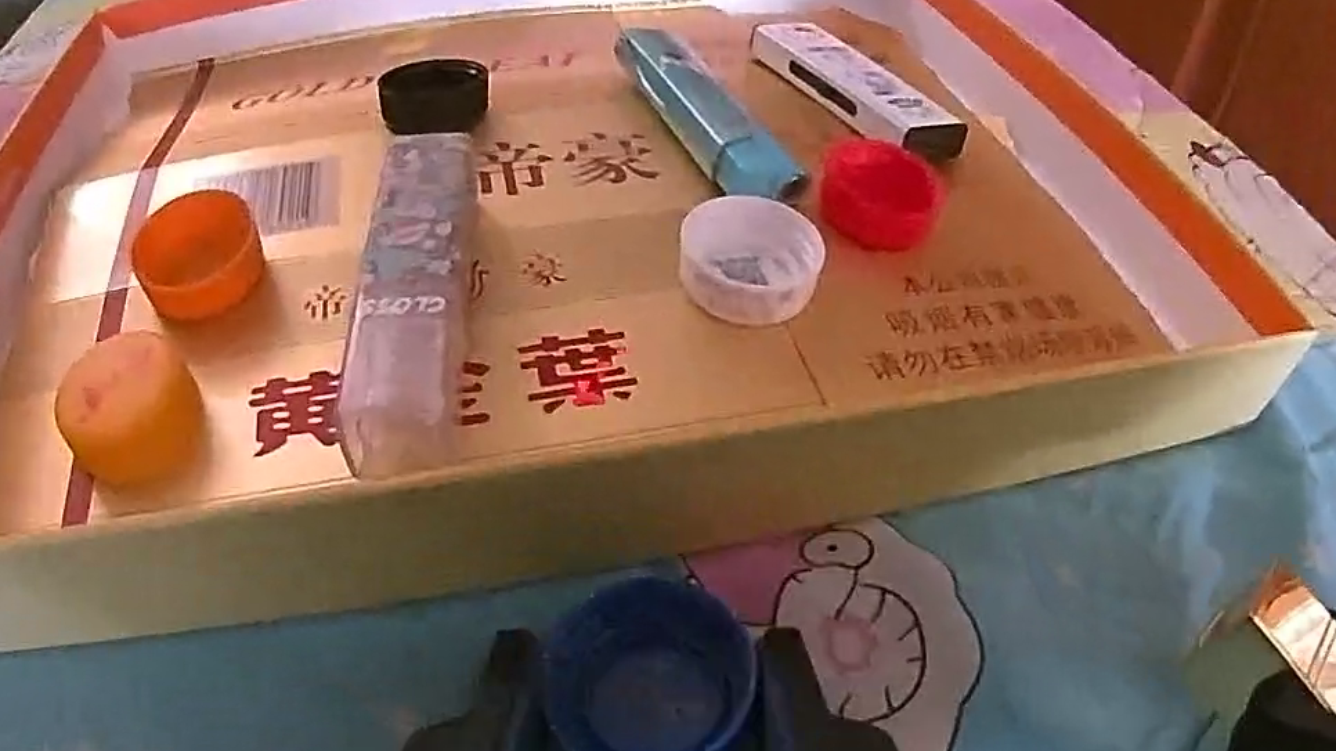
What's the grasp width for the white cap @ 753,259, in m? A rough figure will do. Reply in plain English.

The breadth of the white cap @ 753,259 is about 0.03 meters.

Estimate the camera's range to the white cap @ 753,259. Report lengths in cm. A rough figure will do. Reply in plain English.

The z-distance from the camera to the white cap @ 753,259 is 17 centimeters.

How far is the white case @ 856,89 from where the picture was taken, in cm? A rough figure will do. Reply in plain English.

The distance between the lens and the white case @ 856,89 is 22 centimeters.

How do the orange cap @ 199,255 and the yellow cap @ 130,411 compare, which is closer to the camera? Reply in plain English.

For the orange cap @ 199,255 versus the yellow cap @ 130,411, closer to the camera is the yellow cap.

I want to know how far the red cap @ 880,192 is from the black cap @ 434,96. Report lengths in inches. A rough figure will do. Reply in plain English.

The vector from the red cap @ 880,192 to the black cap @ 434,96 has a length of 5 inches.

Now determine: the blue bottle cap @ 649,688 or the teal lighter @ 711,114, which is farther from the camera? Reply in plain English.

Comparing the blue bottle cap @ 649,688 with the teal lighter @ 711,114, the object at greater depth is the teal lighter.

